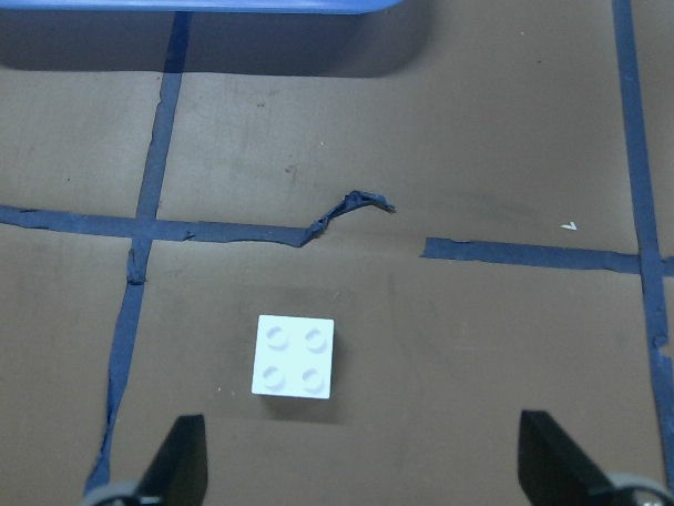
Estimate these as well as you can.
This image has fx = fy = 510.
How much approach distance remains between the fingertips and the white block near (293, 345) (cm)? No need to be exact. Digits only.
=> 5
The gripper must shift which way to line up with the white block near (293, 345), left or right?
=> left
